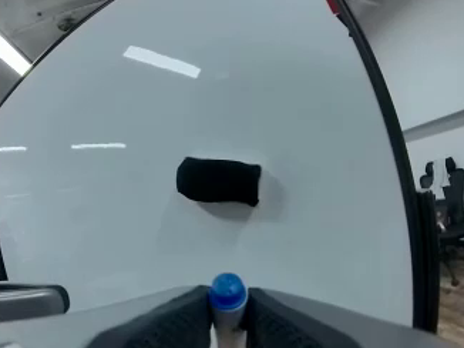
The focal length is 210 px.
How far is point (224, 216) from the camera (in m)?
0.32
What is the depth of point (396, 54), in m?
1.94
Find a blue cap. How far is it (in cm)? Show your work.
Pixel: (227, 293)
Endpoints: (209, 290), (245, 290)
Apparent size = 245 - 209 = 36 px
Actual size ≈ 1.7 cm
Distance = focal length × actual size / apparent size = 210 × 1.7 / 36 = 9.9 cm
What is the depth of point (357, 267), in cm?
26.7
